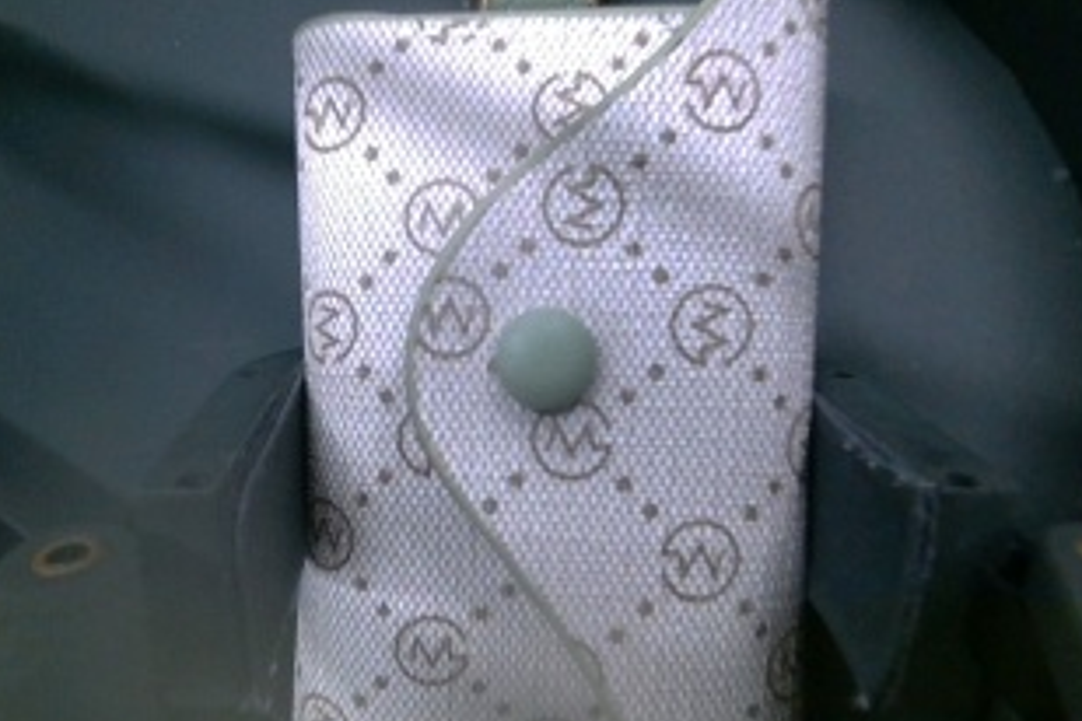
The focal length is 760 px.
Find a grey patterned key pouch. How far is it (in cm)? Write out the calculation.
Location: (558, 159)
Opposite edges: (309, 360), (810, 360)
Span in pixels = 810 - 309 = 501 px
Real span ≈ 5.3 cm
Depth = focal length * real span / span in pixels = 760 * 5.3 / 501 = 8.0 cm
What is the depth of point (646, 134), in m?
0.075
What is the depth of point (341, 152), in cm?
8.1
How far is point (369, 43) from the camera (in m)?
0.079
